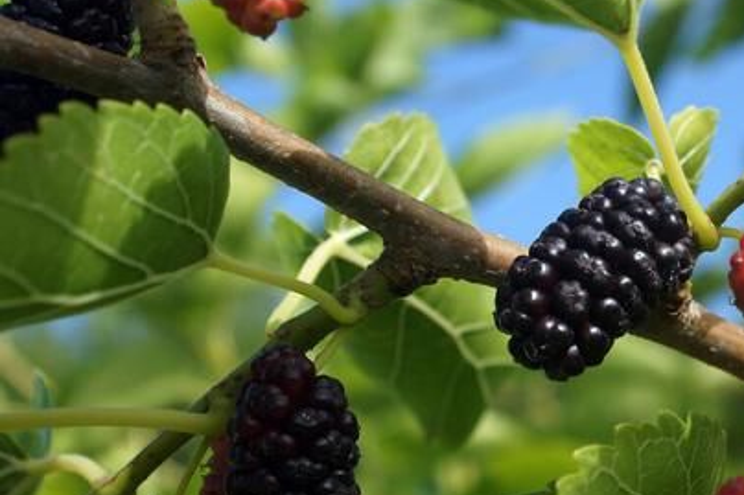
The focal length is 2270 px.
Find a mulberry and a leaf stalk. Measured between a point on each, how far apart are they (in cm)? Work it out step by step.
Mulberry: pixel (595, 276), depth ≈ 23.5 cm
Leaf stalk: pixel (665, 144), depth ≈ 24.8 cm
Difference in the image plane ≈ 1.6 cm
Depth difference = 24.8 - 23.5 = 1.3 cm
Distance = sqrt(difference in the image plane^2 + depth difference^2) = sqrt(1.6^2 + 1.3^2) = 2.1 cm
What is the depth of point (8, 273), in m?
0.215
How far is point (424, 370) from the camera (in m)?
0.304
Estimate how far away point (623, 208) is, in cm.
24.2
